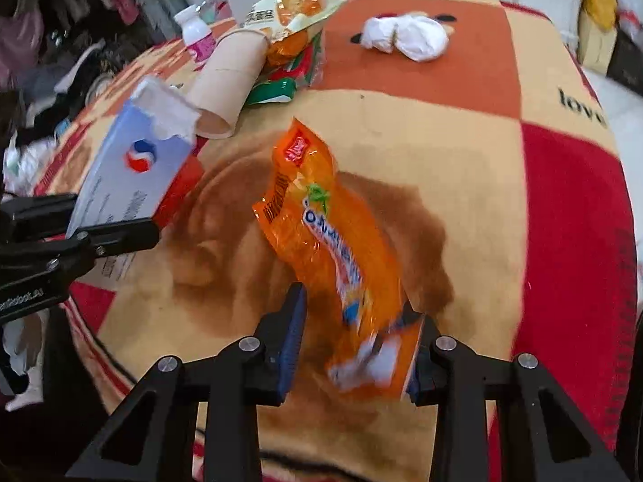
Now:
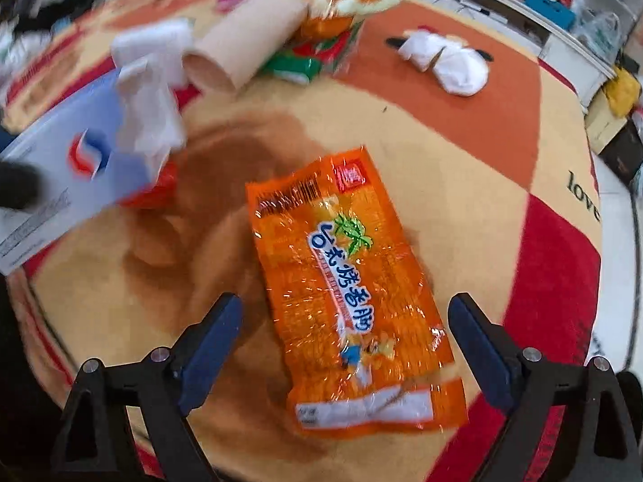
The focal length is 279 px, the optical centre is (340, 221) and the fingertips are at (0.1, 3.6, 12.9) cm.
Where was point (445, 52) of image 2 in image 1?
[399, 28]
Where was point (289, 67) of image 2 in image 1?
[268, 93]
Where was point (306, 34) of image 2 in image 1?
[273, 60]
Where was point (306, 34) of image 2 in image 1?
[274, 61]
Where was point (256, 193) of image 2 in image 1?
[263, 203]
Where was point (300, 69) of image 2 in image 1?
[278, 92]
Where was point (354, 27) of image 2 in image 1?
[315, 39]
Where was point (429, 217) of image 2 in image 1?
[426, 174]
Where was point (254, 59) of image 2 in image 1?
[237, 97]
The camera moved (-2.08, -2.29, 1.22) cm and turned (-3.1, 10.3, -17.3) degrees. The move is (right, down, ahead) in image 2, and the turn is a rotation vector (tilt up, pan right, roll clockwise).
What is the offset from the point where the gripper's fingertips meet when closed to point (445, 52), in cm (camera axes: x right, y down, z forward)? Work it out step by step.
Match in image 1: (399, 28)
Lens distortion: too large to triangulate
Depth ~ 19.3 cm
Right of the camera ~ 8.9 cm
Down from the camera ~ -14.4 cm
Offset = (right, down, depth) - fingertips = (8.9, -14.4, 19.3) - (0.1, 3.6, 12.9) = (8.8, -18.0, 6.4) cm
Is that point where the fingertips would close? no
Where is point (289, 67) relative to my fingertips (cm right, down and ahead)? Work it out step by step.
Match in image 1: (268, 93)
Lens distortion: too large to triangulate
Depth ~ 18.2 cm
Right of the camera ~ -3.8 cm
Down from the camera ~ -11.5 cm
Offset = (right, down, depth) - fingertips = (-3.8, -11.5, 18.2) - (0.1, 3.6, 12.9) = (-3.9, -15.1, 5.3) cm
Is that point where the fingertips would close? no
